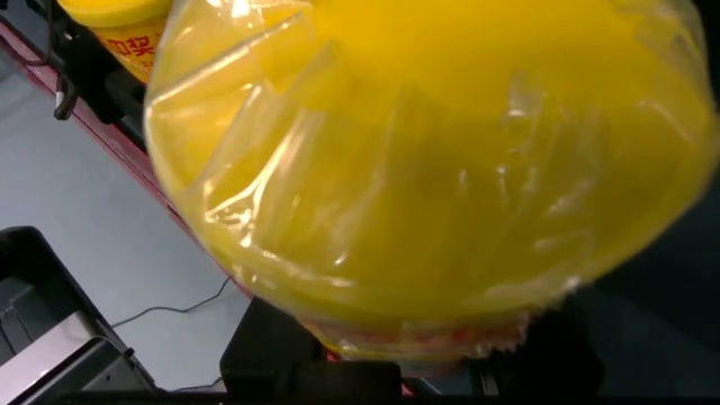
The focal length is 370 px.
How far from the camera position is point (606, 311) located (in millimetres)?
260

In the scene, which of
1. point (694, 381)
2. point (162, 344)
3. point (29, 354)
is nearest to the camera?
point (694, 381)

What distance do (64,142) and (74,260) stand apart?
2.076 feet

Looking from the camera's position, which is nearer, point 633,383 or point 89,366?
point 633,383

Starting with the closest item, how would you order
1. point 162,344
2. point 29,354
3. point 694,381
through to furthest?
point 694,381 → point 29,354 → point 162,344

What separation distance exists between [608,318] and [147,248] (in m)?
1.445

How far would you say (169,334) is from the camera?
3.975 ft

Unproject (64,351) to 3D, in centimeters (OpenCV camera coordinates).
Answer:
(-36.7, 18.2, 45.9)

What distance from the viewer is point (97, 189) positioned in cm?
150.5

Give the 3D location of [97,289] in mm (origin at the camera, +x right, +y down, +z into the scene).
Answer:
(-930, 301, 1306)

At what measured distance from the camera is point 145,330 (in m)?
1.231

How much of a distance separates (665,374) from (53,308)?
65.6cm

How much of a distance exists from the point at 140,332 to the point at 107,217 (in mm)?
494

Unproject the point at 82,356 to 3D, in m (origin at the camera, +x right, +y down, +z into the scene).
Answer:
(-0.346, 0.189, 0.461)

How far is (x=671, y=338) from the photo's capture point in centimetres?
24.7

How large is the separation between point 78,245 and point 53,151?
1.834ft

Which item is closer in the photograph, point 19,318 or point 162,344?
point 19,318

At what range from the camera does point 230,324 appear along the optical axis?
1.193m

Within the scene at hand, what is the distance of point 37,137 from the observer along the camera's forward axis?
1707mm

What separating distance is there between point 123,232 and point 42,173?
578 millimetres

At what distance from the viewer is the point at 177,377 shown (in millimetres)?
1145

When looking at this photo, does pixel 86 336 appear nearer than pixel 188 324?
Yes

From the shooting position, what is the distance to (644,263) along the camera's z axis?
0.891 feet
